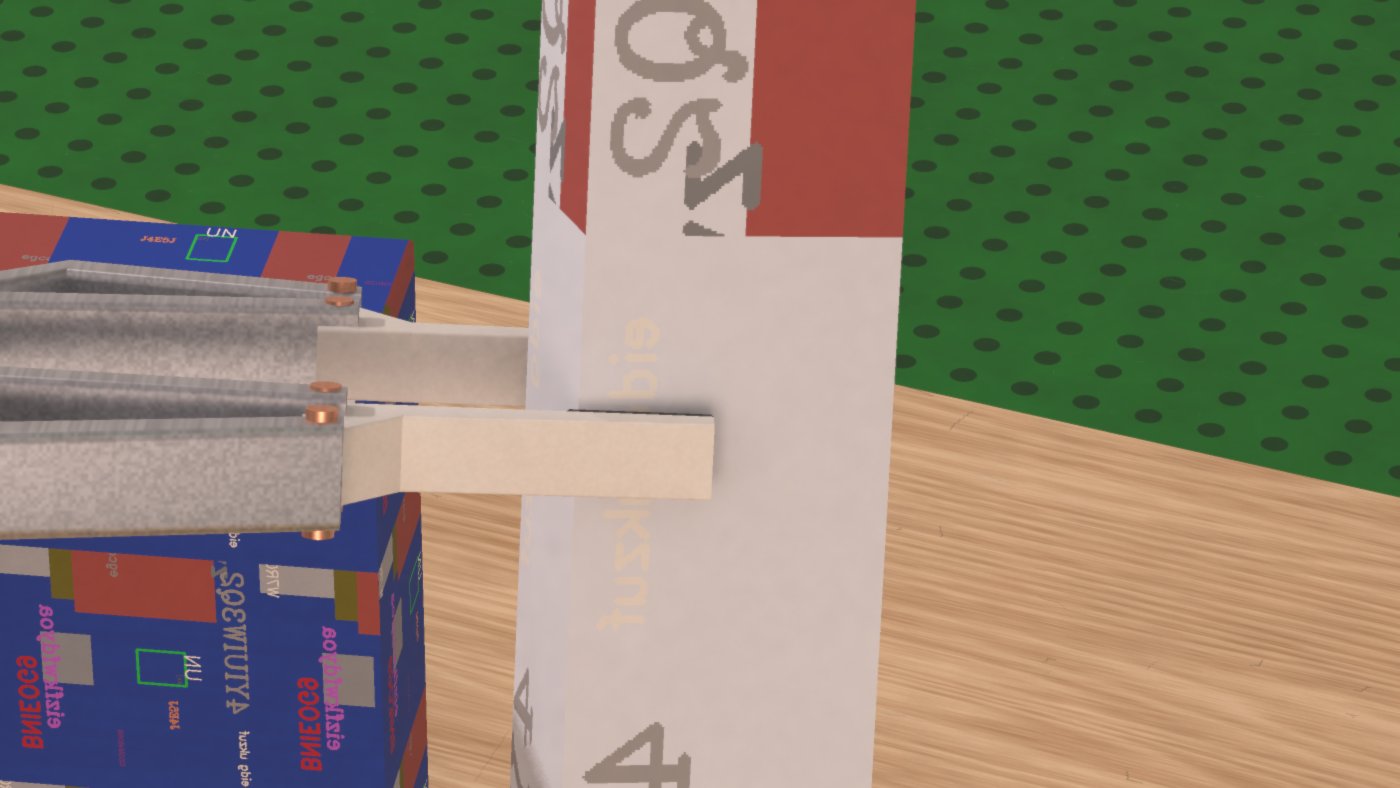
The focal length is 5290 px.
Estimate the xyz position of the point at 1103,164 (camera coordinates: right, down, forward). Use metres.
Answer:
(0.233, -0.132, 3.046)

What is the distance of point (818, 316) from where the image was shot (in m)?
0.758

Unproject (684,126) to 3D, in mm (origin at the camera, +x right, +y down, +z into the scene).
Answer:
(-2, -38, 747)

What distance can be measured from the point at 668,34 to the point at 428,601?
437 mm

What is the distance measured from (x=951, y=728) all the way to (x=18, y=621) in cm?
26.2

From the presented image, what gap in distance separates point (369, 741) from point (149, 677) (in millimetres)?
40

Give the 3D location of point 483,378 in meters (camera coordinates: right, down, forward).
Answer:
(-0.033, -0.002, 0.802)

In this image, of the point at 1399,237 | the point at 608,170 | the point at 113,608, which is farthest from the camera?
the point at 1399,237

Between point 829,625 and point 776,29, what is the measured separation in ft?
0.289

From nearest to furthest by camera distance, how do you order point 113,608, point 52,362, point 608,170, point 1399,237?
1. point 608,170
2. point 52,362
3. point 113,608
4. point 1399,237

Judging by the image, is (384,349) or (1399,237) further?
(1399,237)

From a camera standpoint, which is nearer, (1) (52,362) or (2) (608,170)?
(2) (608,170)

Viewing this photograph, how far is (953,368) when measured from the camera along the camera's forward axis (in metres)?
2.848

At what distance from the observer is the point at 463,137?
3071mm

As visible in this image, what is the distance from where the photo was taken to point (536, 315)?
785mm

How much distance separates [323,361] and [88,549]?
13.5 cm

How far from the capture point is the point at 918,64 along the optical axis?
124.10 inches

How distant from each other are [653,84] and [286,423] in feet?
0.235

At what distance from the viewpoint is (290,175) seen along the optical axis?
3.030 meters

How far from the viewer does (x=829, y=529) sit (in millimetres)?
765

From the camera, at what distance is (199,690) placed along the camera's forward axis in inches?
36.76

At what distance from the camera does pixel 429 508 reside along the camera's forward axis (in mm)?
1200
